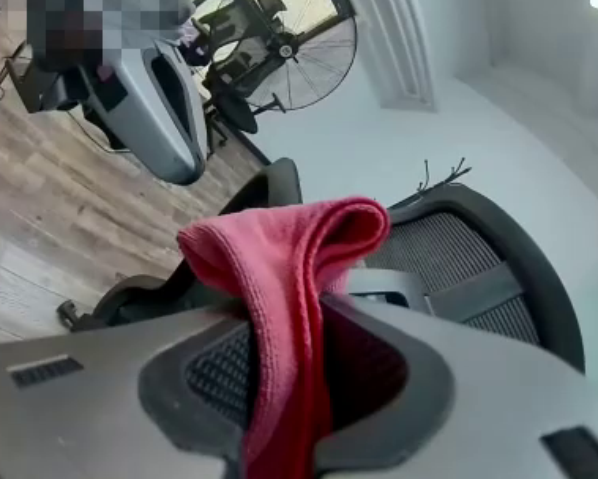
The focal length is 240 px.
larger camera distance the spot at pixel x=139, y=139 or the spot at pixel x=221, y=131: the spot at pixel x=221, y=131
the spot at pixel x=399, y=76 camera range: 2.11 m
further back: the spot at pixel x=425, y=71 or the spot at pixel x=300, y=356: the spot at pixel x=425, y=71
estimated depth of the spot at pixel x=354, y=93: 2.28 m
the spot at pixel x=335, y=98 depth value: 2.32 m
